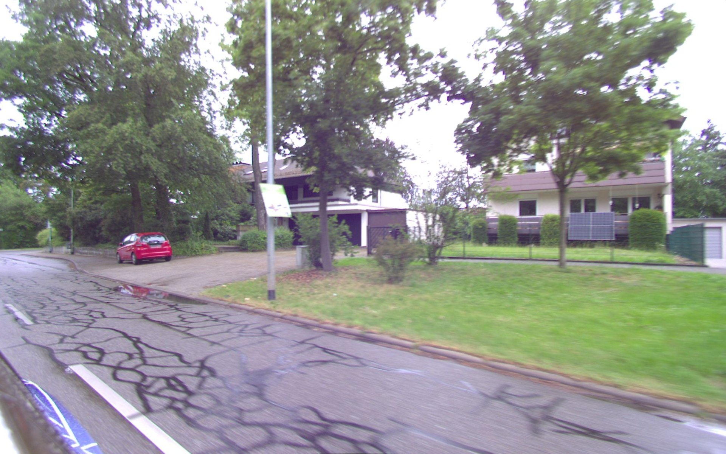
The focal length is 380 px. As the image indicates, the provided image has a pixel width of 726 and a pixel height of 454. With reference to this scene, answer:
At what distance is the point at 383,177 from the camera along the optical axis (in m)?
11.3

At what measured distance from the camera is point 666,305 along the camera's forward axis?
661 cm

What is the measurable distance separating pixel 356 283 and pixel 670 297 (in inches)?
262

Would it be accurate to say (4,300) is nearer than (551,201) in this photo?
Yes

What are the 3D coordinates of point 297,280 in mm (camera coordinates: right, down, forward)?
(-1775, 1564, 11193)

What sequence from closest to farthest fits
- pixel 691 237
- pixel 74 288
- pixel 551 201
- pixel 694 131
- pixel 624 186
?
pixel 694 131 < pixel 74 288 < pixel 691 237 < pixel 624 186 < pixel 551 201

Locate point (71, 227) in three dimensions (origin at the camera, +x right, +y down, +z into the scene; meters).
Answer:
(-23.95, 0.16, 31.61)

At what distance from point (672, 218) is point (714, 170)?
73.7ft

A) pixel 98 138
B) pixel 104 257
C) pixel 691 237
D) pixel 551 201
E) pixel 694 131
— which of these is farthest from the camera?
pixel 104 257

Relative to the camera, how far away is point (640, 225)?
2037cm

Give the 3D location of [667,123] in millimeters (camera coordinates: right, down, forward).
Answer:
(6763, -2151, 8215)

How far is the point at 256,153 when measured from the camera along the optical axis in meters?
24.9

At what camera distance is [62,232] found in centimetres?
3474

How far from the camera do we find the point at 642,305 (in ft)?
22.3

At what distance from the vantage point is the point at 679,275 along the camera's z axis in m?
9.63

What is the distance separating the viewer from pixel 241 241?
23581 mm

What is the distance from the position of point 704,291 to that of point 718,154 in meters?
46.0

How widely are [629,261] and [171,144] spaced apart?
70.5 ft

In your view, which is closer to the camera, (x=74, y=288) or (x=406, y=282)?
(x=406, y=282)

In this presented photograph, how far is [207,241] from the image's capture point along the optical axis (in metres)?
26.1

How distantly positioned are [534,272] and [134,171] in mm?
16017

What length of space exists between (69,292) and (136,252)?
806 cm

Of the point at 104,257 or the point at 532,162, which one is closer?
the point at 532,162
